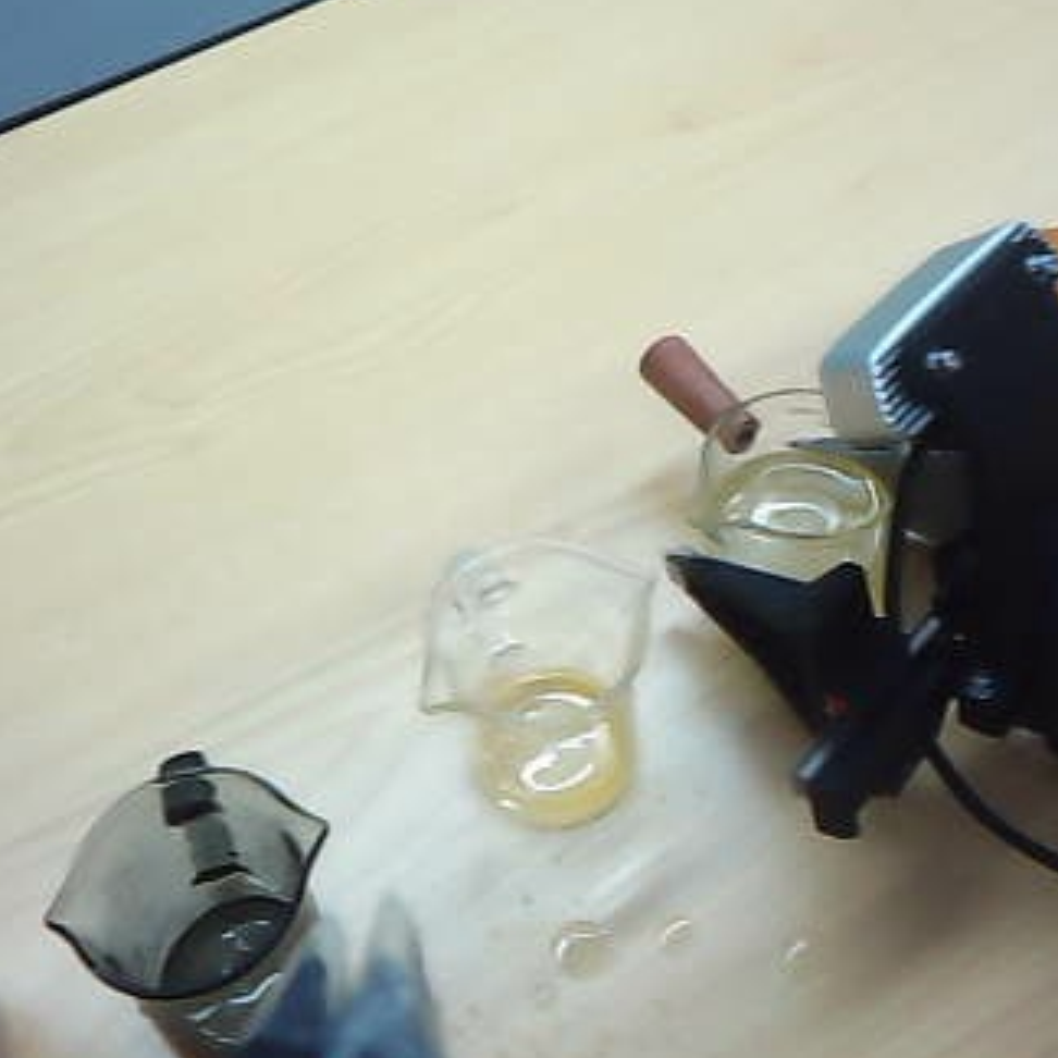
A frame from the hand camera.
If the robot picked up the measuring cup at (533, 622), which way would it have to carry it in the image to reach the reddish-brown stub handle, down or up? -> up
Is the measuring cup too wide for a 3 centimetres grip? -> yep
